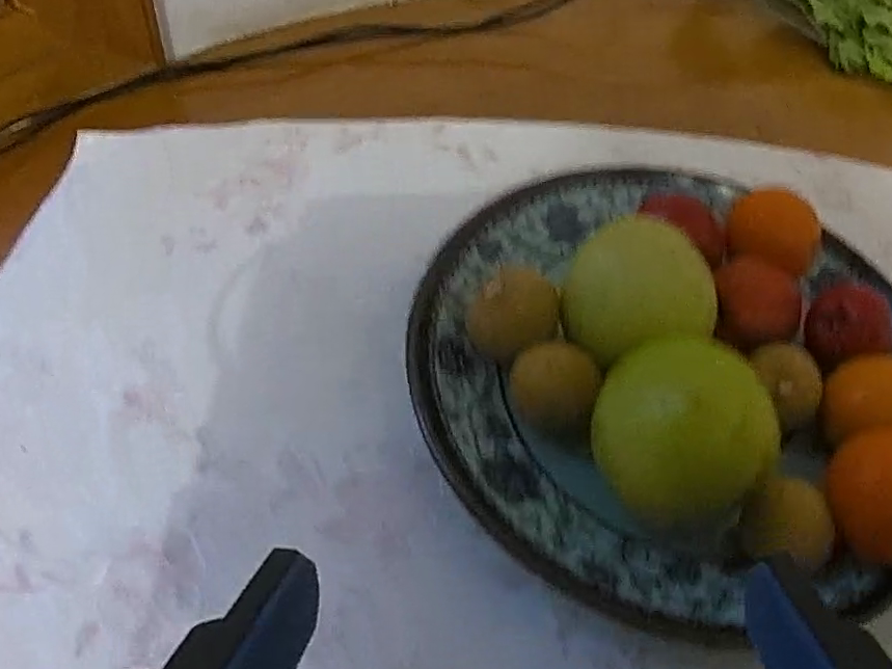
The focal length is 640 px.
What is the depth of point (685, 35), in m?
0.396
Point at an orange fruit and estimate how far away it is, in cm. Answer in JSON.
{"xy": [886, 496], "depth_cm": 13.0}
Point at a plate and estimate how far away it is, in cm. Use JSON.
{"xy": [540, 496], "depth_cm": 15.6}
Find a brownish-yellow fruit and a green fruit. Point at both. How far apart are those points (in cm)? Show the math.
Brownish-yellow fruit: at (516, 309), depth ≈ 16.7 cm
Green fruit: at (638, 281), depth ≈ 15.7 cm
Gap in the image plane ≈ 3.1 cm
Depth gap = 16.7 − 15.7 = 1.0 cm
Distance = √(gap in the image plane² + depth gap²) = √(3.1² + 1.0²) = 3.3 cm
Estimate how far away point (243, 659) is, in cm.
7.8
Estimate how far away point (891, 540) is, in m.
0.130
